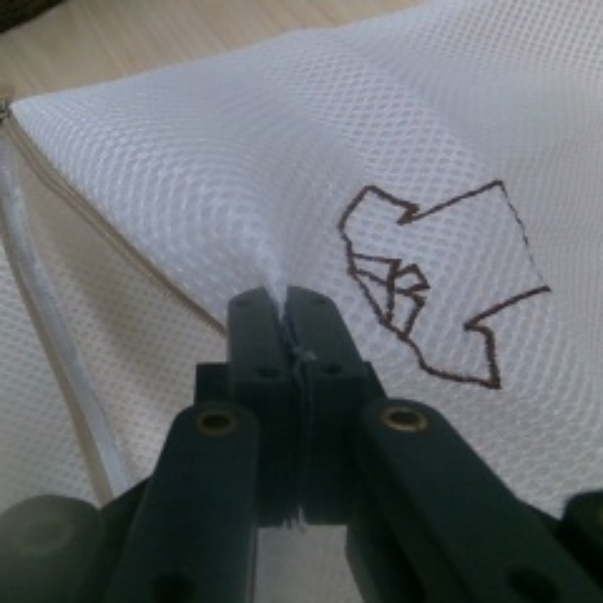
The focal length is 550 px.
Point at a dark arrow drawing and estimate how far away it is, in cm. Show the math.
Location: (440, 267)
Endpoints: (416, 205), (493, 387)
Size in the image = sqrt((493 - 416)^2 + (387 - 205)^2) = 198 px
Actual size ≈ 6.4 cm
Depth = focal length * actual size / size in the image = 550 * 6.4 / 198 = 17.8 cm
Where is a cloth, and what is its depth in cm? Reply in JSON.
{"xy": [526, 111], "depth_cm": 22.5}
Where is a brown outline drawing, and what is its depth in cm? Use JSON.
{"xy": [410, 209], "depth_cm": 18.2}
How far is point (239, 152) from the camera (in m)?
0.17
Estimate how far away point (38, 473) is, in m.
0.18
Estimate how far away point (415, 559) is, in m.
0.06
